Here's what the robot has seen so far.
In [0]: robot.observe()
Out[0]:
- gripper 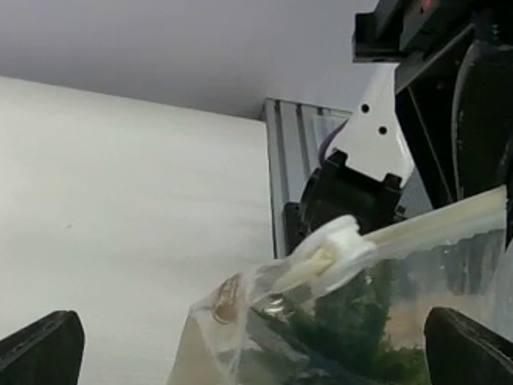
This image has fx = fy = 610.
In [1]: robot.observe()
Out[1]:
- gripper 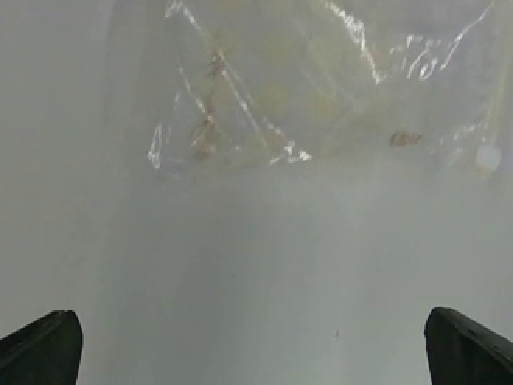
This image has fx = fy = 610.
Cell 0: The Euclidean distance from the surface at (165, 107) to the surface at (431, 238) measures 63 cm.
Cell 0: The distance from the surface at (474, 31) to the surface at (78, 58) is 70 cm.
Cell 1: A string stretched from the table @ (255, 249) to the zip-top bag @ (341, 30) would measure 19 cm.
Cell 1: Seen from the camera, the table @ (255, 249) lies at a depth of 45 cm.
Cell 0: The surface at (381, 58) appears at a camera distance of 22 cm.
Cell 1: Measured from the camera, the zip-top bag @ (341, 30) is 51 cm away.
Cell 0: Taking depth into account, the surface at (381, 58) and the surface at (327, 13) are 56 cm apart.
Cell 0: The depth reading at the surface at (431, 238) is 17 cm.
